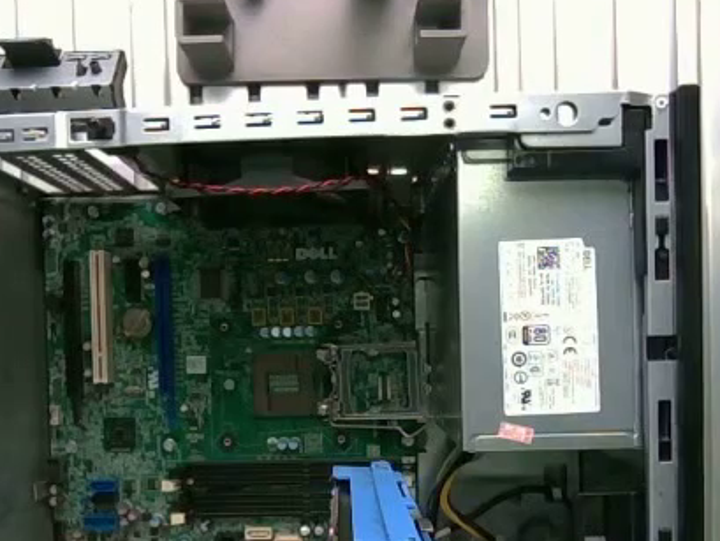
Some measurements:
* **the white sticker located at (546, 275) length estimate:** 8 centimetres
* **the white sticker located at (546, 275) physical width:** 4 centimetres
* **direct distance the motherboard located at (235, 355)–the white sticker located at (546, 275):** 22 centimetres
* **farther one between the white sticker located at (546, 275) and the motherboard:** the motherboard
